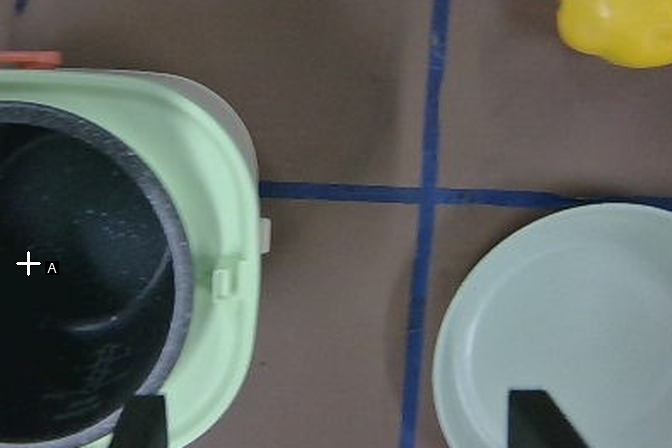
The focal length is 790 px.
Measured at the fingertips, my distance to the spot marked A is 280 millimetres.
